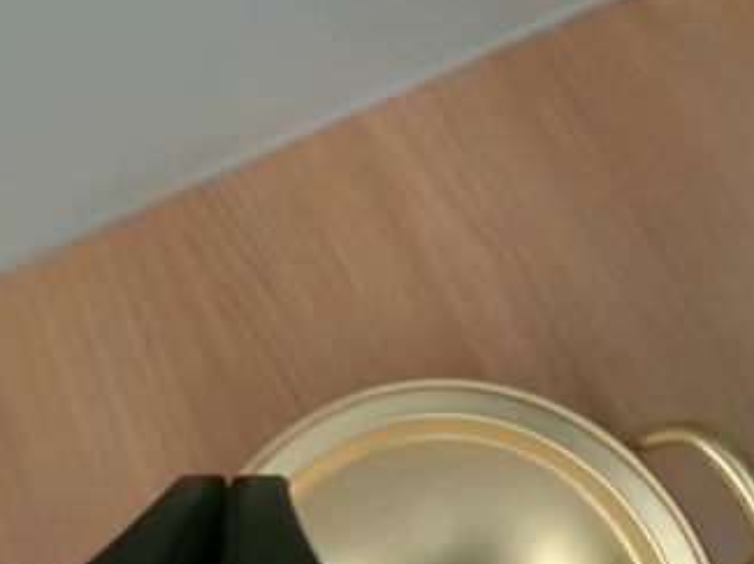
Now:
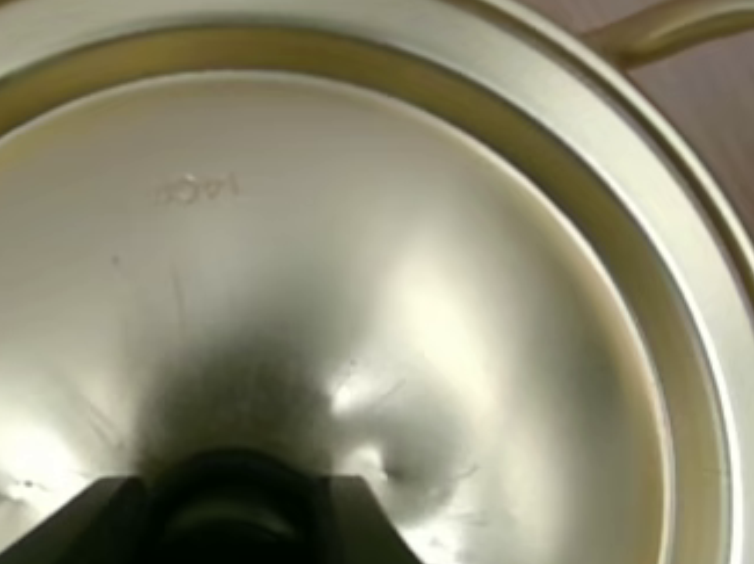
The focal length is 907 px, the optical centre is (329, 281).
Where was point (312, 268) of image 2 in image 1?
[482, 529]
